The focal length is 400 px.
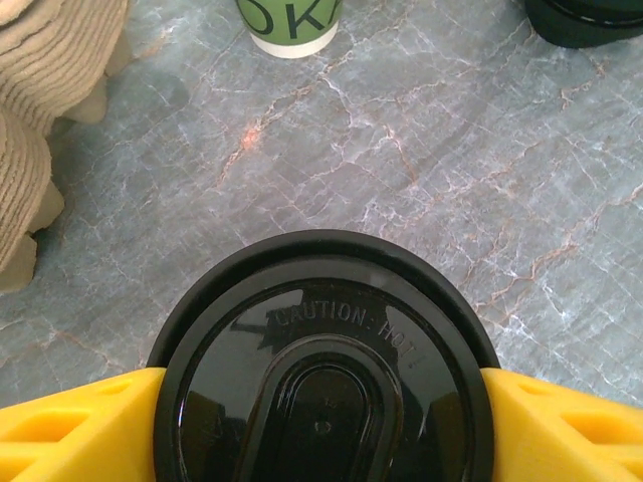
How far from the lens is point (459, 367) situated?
0.08 metres

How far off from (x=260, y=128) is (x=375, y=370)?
0.635 ft

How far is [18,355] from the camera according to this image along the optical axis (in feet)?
0.69

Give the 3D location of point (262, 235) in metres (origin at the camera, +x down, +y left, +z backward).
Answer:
(-0.004, 0.030, -0.223)

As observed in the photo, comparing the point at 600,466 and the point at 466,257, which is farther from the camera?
the point at 466,257

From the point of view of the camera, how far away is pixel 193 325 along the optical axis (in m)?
0.09

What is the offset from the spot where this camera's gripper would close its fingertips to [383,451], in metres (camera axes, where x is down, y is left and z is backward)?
(0.007, -0.012, 0.016)

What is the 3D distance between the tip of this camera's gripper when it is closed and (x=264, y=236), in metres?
0.14

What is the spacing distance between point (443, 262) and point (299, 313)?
14.8cm

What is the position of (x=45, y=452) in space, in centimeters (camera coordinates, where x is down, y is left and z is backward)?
(3.1, 4.0, -5.8)

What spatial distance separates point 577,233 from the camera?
0.21 m

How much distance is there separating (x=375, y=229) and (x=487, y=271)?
0.210 feet

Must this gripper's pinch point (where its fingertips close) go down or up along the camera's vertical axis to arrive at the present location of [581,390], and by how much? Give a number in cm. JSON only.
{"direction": "down", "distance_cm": 3.8}

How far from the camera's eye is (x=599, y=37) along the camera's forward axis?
0.740 feet

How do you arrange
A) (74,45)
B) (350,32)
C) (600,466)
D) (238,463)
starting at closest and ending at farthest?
(600,466) < (238,463) < (74,45) < (350,32)

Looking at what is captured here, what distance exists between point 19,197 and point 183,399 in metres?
0.15

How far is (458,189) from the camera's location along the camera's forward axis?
0.23m

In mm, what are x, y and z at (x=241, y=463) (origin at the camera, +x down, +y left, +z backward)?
(43, 15, -77)

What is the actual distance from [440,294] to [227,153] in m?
0.18

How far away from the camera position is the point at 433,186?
0.23 meters

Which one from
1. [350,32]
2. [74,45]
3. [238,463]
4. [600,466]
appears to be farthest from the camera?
[350,32]

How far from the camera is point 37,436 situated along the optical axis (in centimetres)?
7.0

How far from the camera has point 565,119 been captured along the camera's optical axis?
23.5 cm

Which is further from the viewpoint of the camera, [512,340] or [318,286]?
[512,340]

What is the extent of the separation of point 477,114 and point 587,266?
106mm

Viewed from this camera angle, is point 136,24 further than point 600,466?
Yes

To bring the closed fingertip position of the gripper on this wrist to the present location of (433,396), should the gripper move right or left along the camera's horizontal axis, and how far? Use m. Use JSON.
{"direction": "right", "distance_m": 0.023}
